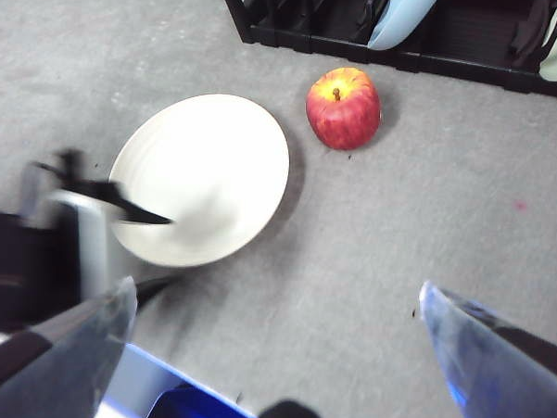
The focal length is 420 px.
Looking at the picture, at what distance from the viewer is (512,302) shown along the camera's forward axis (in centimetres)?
33.4

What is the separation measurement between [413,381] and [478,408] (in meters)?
0.247

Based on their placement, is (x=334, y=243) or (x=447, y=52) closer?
(x=334, y=243)

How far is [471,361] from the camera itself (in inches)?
4.16

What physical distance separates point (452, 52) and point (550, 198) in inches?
7.17

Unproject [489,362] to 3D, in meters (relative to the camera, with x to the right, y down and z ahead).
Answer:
(0.050, 0.036, 0.099)

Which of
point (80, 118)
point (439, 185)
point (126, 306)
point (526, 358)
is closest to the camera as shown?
point (526, 358)

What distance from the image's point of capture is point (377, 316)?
35.4 centimetres

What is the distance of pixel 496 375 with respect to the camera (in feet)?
0.316

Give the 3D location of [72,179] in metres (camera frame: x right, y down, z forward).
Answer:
(-0.144, -0.021, 0.295)

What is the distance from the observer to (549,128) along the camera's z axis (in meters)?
0.386

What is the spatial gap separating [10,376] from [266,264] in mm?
324

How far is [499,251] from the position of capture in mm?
352

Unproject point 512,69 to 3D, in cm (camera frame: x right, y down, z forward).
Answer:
(22.2, -13.2, 39.7)

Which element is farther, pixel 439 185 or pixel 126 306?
pixel 439 185

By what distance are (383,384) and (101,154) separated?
0.401 m

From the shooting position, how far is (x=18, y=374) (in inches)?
3.10

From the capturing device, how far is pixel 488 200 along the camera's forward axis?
1.221 ft

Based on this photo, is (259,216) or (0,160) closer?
(259,216)

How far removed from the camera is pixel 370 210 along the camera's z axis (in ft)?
1.298

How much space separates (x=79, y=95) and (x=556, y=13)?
55.3 cm

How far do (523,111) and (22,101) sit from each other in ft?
2.021

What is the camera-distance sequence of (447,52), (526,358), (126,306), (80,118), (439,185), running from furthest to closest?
1. (80,118)
2. (447,52)
3. (439,185)
4. (126,306)
5. (526,358)
